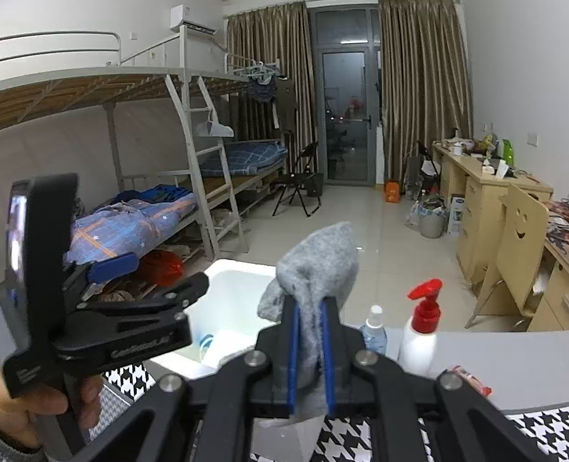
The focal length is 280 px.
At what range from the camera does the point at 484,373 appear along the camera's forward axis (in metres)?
0.294

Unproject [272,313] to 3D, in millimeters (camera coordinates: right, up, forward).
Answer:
(-7, -46, 149)

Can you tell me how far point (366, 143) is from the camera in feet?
11.829

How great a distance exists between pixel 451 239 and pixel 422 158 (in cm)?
110.0

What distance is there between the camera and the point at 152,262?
1761 millimetres

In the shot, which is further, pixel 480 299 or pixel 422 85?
pixel 422 85

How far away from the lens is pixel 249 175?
304.2cm

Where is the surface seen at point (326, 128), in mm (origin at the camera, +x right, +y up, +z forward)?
(570, 1462, 3709)

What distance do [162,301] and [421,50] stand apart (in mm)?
3879

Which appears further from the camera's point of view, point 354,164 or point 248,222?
point 354,164

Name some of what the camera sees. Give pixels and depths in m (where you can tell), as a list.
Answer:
- small clear bottle (374, 332)
- red packet (471, 377)
- grey sock (318, 265): 0.131 m

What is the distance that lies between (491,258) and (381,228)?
4.625 ft

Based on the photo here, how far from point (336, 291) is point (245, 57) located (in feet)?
13.957

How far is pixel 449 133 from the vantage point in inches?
116.68

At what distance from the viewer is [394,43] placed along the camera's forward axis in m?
2.725

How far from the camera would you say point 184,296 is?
0.176 meters

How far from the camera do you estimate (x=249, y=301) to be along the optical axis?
353mm

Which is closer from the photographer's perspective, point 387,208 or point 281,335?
point 281,335
